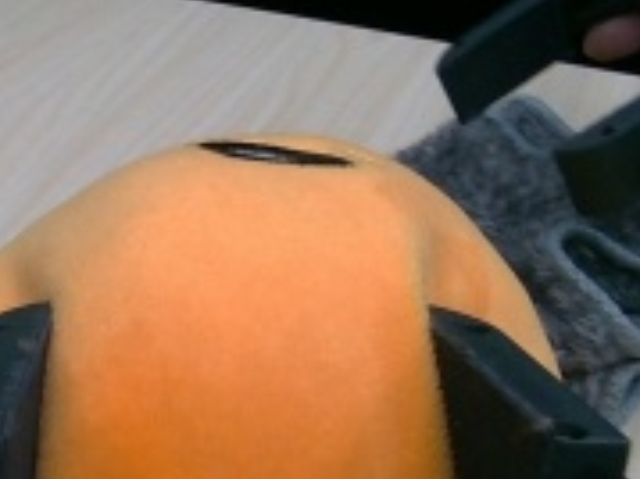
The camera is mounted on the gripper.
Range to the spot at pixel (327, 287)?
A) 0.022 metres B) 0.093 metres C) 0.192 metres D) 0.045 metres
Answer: B
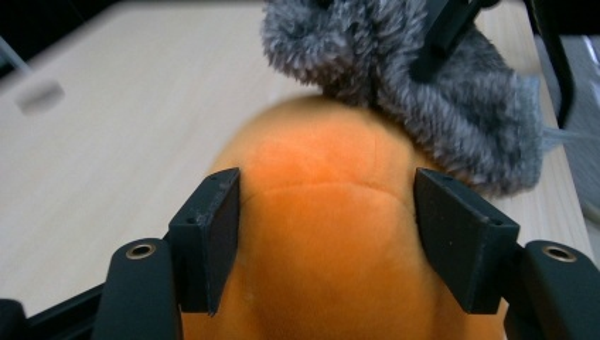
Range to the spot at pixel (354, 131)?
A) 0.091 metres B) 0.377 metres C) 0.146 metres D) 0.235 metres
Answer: A
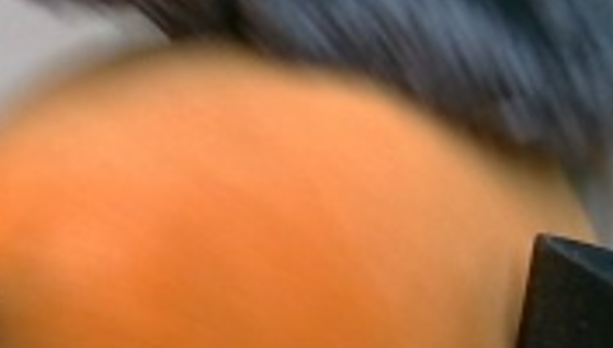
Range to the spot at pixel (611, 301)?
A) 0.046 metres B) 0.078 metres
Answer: B
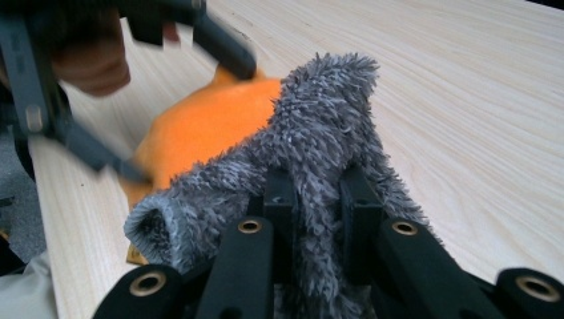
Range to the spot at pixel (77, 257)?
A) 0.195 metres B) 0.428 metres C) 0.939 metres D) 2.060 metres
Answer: A
